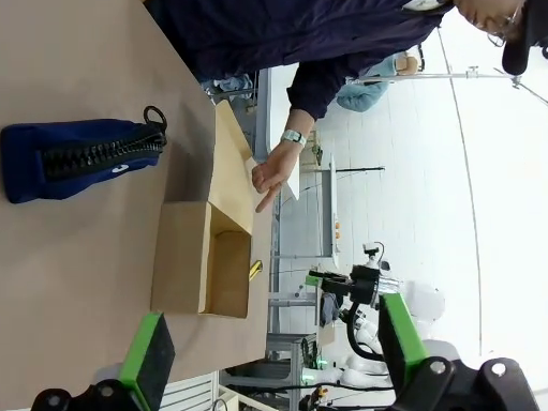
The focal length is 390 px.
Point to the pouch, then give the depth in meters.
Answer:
(74, 156), 0.316 meters

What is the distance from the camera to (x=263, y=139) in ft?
4.50

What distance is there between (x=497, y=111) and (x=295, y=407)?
4.12m

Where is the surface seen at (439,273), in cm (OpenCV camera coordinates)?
(184.9, 76.4, 405.4)

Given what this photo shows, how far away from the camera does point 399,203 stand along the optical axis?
442.3cm

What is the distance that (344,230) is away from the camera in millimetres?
4533

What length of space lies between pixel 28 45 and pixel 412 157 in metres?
4.62

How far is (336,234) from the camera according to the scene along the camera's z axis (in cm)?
409.3

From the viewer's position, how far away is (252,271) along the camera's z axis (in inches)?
43.36

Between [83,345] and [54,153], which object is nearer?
[54,153]

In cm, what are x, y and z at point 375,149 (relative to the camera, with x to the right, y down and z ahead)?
(127.1, -70.0, 471.0)

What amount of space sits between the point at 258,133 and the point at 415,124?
3.78 meters

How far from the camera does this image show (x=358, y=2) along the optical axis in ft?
2.17

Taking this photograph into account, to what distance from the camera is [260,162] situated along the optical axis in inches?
53.79

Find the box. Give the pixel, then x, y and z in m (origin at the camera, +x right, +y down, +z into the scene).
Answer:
(181,272), at (-0.144, 0.105, 0.590)

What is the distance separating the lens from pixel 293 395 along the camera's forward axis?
8.091 ft

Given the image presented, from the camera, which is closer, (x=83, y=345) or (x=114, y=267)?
(x=83, y=345)

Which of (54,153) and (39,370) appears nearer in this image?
(54,153)

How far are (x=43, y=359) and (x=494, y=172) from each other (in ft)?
15.59
